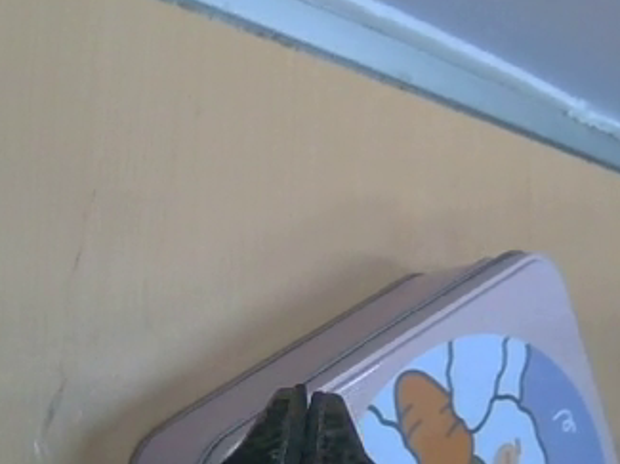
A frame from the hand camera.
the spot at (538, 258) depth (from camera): 0.30 m
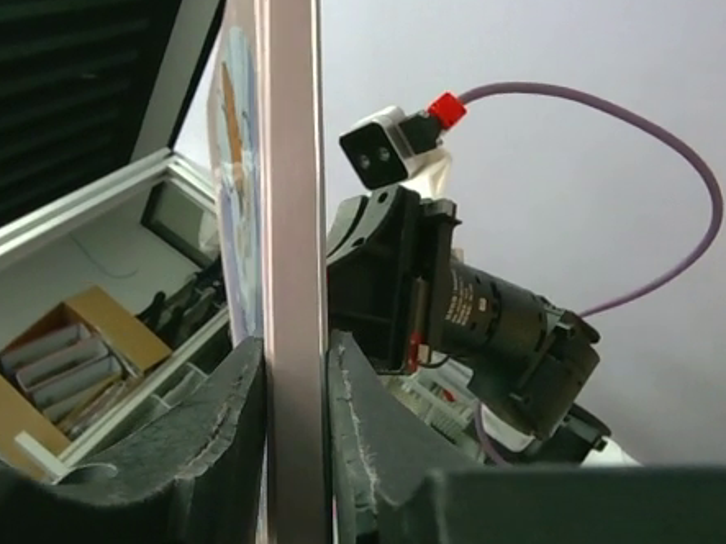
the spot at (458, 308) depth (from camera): 0.36 m
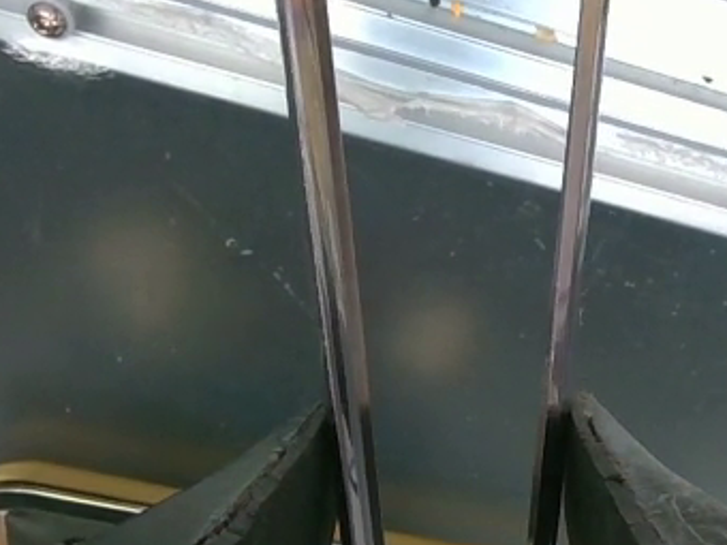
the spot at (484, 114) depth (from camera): 0.24 m
